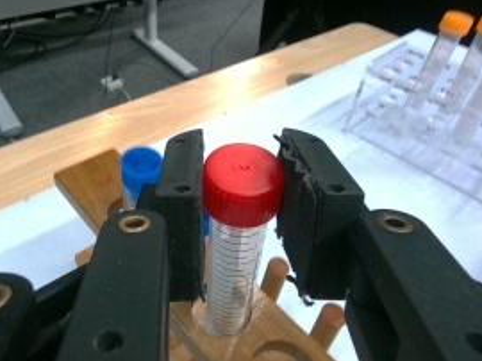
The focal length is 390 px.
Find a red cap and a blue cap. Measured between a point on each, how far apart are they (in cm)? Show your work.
Red cap: pixel (243, 172), depth ≈ 8.5 cm
Blue cap: pixel (140, 158), depth ≈ 15.3 cm
Difference in the image plane ≈ 3.4 cm
Depth difference = 15.3 - 8.5 = 6.8 cm
Straight-line distance = √(difference in the image plane² + depth difference²) = √(3.4² + 6.8²) = 7.6 cm
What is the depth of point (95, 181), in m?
0.19
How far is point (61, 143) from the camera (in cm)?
37.4
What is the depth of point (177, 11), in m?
2.23
